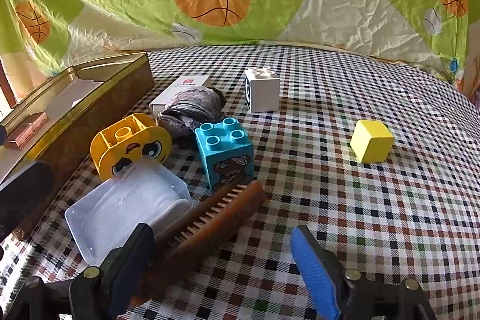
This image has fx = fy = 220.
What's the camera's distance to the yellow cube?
14.8 centimeters
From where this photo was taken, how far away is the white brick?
21.0 centimeters
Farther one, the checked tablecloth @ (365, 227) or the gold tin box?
The gold tin box
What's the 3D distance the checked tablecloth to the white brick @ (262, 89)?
15.6 centimeters
